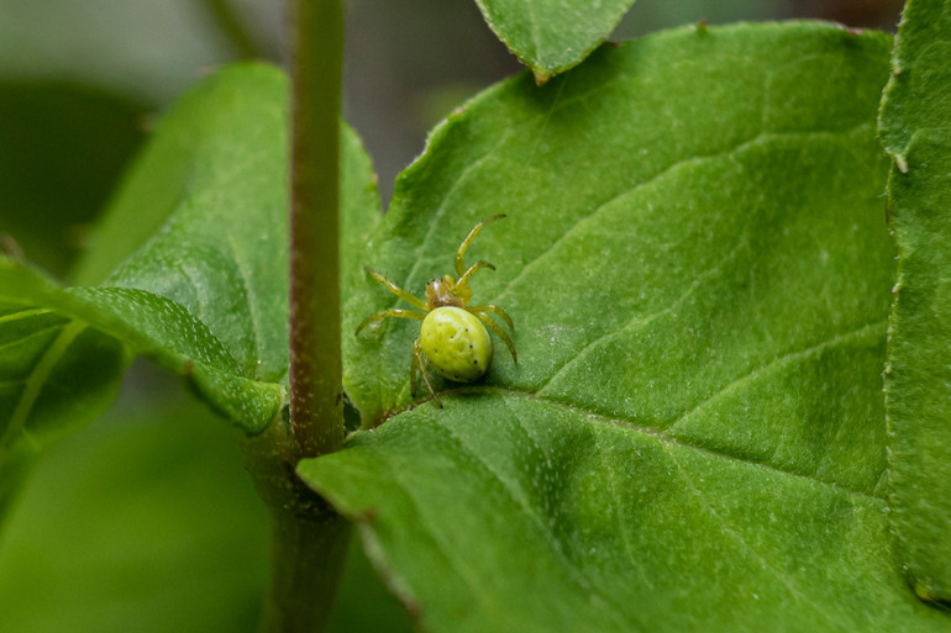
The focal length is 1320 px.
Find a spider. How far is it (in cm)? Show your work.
Position in the image: (448, 322)
Opposite edges: (441, 406), (478, 223)
Size in the image = √((478 − 441)² + (406 − 223)²) = 187 px
Physical size ≈ 1.3 cm
Distance = focal length × physical size / size in the image = 1320 × 1.3 / 187 = 9.2 cm
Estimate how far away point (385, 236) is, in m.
0.09
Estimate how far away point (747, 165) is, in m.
0.09
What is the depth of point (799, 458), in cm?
8.3
